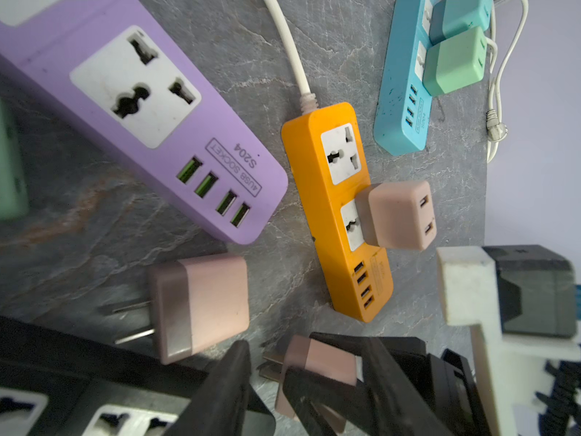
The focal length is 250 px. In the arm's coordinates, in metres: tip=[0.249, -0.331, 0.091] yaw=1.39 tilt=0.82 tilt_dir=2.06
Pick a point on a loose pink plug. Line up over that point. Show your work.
Loose pink plug: at (197, 305)
Spot straight below the gripper: (238, 314)
Error right in the picture ≈ -0.022 m
Error up in the picture ≈ 0.010 m
Picture right, in the arm's axes = (cos(yaw), sin(yaw)) = (cos(1.39), sin(1.39)) = (0.180, 0.984)
Picture up, in the arm's axes = (-sin(yaw), cos(yaw)) = (-0.984, 0.180)
Move = error right × picture right + error up × picture up = -0.022 × (0.180, 0.984) + 0.010 × (-0.984, 0.180) = (-0.014, -0.020) m
Goal = tip + move = (0.249, -0.331) + (-0.014, -0.020) = (0.235, -0.351) m
Length of the move = √((-0.014)² + (-0.020)²) = 0.024 m
Lined up already (within 0.02 m)? 0.024 ≥ 0.02, so no
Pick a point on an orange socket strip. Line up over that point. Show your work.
Orange socket strip: at (336, 211)
Spot straight below the gripper: (238, 314)
Error right in the picture ≈ 0.071 m
Error up in the picture ≈ 0.054 m
Picture right, in the arm's axes = (cos(yaw), sin(yaw)) = (cos(1.39), sin(1.39)) = (0.180, 0.984)
Picture up, in the arm's axes = (-sin(yaw), cos(yaw)) = (-0.984, 0.180)
Move = error right × picture right + error up × picture up = 0.071 × (0.180, 0.984) + 0.054 × (-0.984, 0.180) = (-0.040, 0.080) m
Goal = tip + move = (0.249, -0.331) + (-0.040, 0.080) = (0.209, -0.251) m
Length of the move = √((-0.040)² + 0.080²) = 0.089 m
Lined up already (within 0.02 m)? 0.089 ≥ 0.02, so no
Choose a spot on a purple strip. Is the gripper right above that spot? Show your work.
Purple strip: at (130, 105)
Spot straight below the gripper: (238, 314)
Error right in the picture ≈ -0.049 m
Error up in the picture ≈ 0.093 m
Picture right, in the arm's axes = (cos(yaw), sin(yaw)) = (cos(1.39), sin(1.39)) = (0.180, 0.984)
Picture up, in the arm's axes = (-sin(yaw), cos(yaw)) = (-0.984, 0.180)
Move = error right × picture right + error up × picture up = -0.049 × (0.180, 0.984) + 0.093 × (-0.984, 0.180) = (-0.100, -0.031) m
Goal = tip + move = (0.249, -0.331) + (-0.100, -0.031) = (0.149, -0.362) m
Length of the move = √((-0.100)² + (-0.031)²) = 0.105 m
Lined up (within 0.02 m)? 0.105 ≥ 0.02, so no
